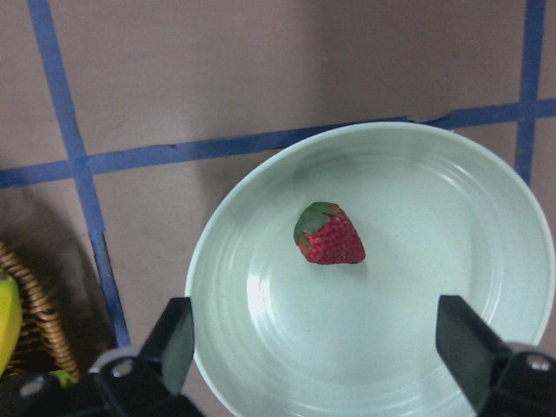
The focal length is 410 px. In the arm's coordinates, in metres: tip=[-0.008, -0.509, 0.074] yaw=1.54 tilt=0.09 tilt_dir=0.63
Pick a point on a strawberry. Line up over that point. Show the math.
Strawberry: at (327, 239)
Going straight down, the gripper lands at: (304, 259)
Gap right in the picture: about 0.011 m
Gap up in the picture: about 0.011 m
Picture right, in the arm's axes = (cos(yaw), sin(yaw)) = (cos(1.54), sin(1.54)) = (0.031, 1.000)
Picture up, in the arm's axes = (-sin(yaw), cos(yaw)) = (-1.000, 0.031)
Move = gap right * picture right + gap up * picture up = 0.011 * (0.031, 1.000) + 0.011 * (-1.000, 0.031) = (-0.011, 0.011) m
New position = tip + move = (-0.008, -0.509) + (-0.011, 0.011) = (-0.019, -0.498) m
Length of the move = sqrt((-0.011)^2 + 0.011^2) = 0.016 m
Already lined up (within 0.02 m)? 0.016 < 0.02, so yes
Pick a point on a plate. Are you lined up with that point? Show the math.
Plate: at (300, 338)
Going straight down, the gripper lands at: (304, 259)
Gap right in the picture: about 0.000 m
Gap up in the picture: about -0.060 m
Picture right, in the arm's axes = (cos(yaw), sin(yaw)) = (cos(1.54), sin(1.54)) = (0.031, 1.000)
Picture up, in the arm's axes = (-sin(yaw), cos(yaw)) = (-1.000, 0.031)
Move = gap right * picture right + gap up * picture up = 0.000 * (0.031, 1.000) + (-0.060) * (-1.000, 0.031) = (0.060, -0.002) m
New position = tip + move = (-0.008, -0.509) + (0.060, -0.002) = (0.052, -0.511) m
Length of the move = sqrt(0.060^2 + (-0.002)^2) = 0.060 m
Lined up (within 0.02 m)? 0.060 >= 0.02, so no
